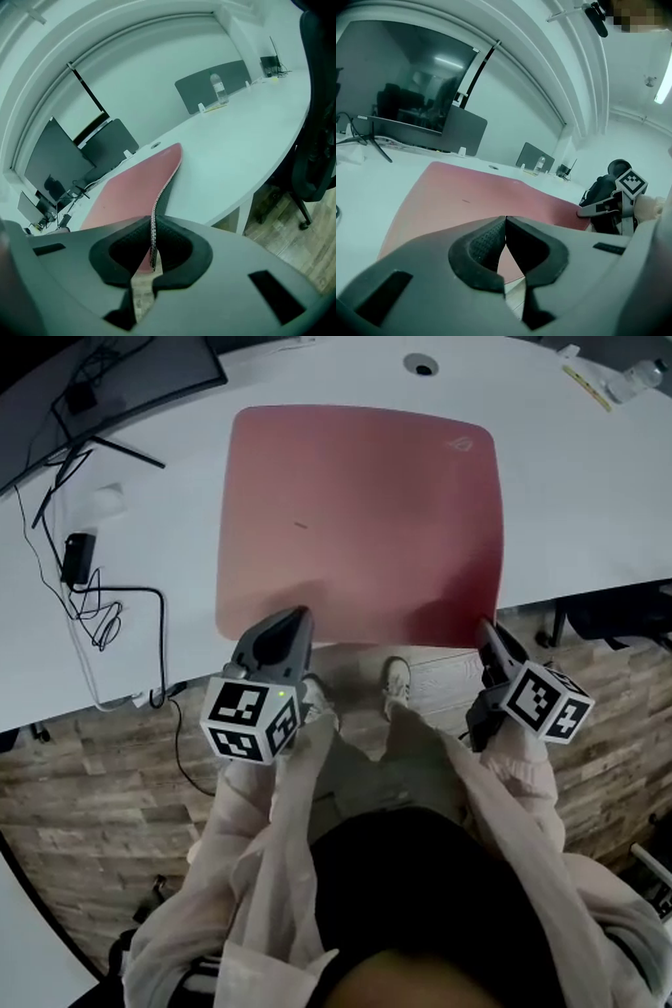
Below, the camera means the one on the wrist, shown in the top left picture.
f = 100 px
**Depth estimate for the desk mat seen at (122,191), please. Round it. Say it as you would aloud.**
thirty-three centimetres

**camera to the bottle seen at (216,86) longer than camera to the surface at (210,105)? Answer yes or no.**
no

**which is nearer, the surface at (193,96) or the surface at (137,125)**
the surface at (193,96)

